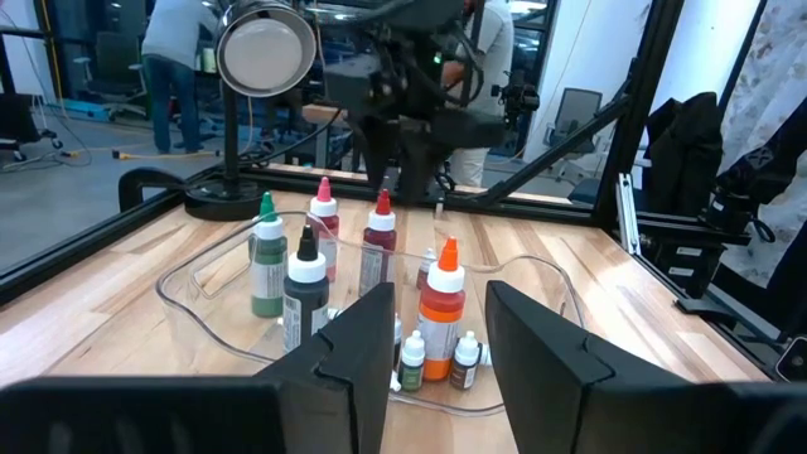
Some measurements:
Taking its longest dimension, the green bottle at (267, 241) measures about 0.120 m.
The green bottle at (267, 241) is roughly 0.033 m across.
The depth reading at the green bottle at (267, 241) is 0.366 m.
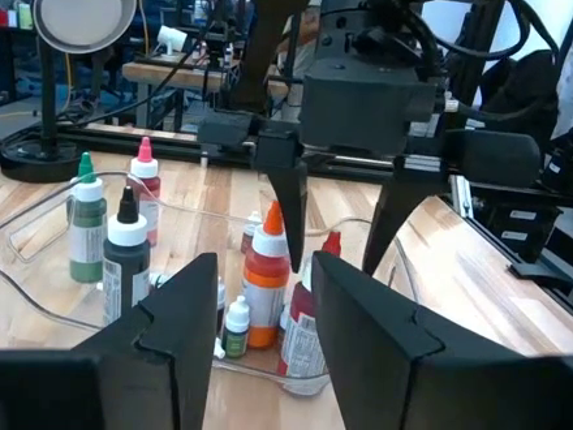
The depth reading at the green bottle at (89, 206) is 0.365 m.
